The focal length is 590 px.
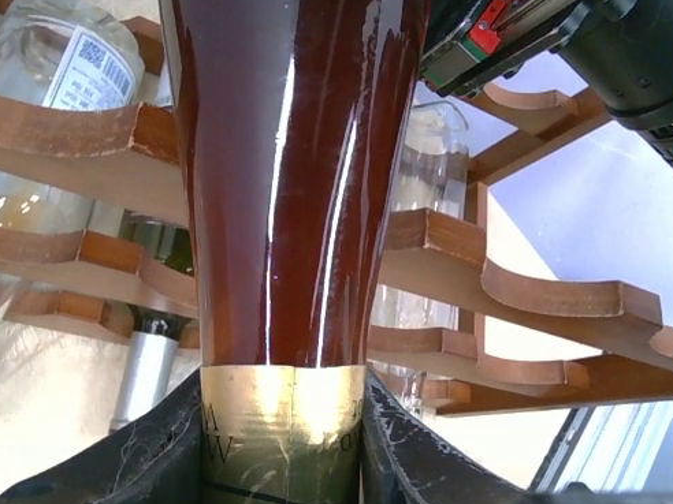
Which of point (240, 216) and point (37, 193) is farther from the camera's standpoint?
point (37, 193)

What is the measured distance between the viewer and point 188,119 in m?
0.098

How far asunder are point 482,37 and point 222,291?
0.298 ft

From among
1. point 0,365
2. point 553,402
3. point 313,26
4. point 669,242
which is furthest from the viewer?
point 669,242

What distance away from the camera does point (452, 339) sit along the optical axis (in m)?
0.329

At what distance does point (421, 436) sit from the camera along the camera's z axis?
9.3 cm

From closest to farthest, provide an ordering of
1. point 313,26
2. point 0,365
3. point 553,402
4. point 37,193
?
point 313,26, point 37,193, point 0,365, point 553,402

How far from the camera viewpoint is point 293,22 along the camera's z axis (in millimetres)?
91

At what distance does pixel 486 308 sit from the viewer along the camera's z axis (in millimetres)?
231

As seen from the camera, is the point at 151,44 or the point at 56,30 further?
the point at 151,44

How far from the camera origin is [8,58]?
0.329 m

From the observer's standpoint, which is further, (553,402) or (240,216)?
(553,402)

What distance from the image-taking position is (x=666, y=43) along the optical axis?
0.141 meters

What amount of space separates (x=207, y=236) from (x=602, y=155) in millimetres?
524

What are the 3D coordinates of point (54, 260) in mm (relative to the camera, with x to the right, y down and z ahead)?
(-119, 3, 243)

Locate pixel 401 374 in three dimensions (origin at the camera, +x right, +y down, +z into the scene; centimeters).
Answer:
(4.9, 9.3, 44.4)

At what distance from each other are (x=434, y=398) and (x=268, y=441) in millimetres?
387

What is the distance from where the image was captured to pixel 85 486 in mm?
71

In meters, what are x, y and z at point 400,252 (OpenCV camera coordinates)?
(0.021, 0.000, 0.196)

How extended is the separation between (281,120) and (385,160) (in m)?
0.020

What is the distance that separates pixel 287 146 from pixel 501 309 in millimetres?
159

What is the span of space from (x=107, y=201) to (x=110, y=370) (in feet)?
0.765

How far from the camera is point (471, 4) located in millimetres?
144
